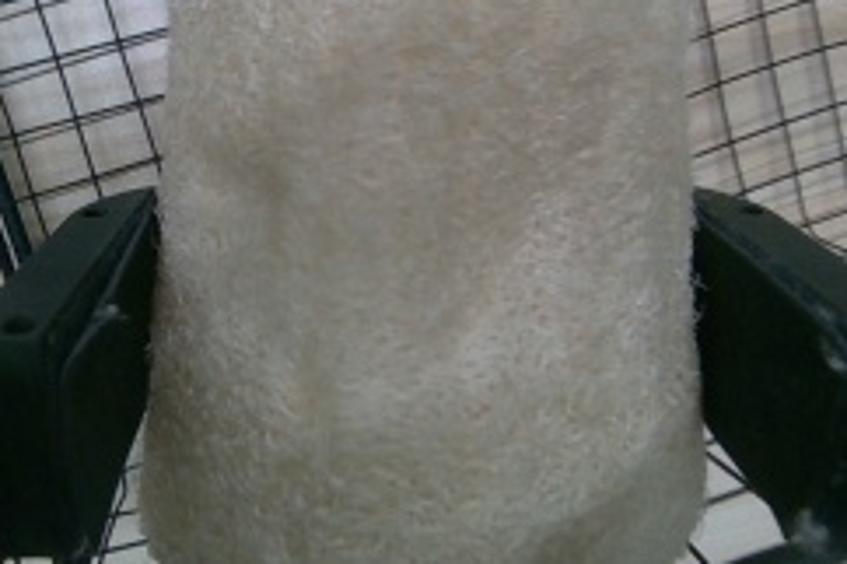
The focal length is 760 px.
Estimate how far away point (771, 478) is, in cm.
7.3
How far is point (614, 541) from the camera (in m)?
0.076
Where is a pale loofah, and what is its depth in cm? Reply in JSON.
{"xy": [425, 436], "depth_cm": 7.1}
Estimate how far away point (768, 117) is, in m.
0.181
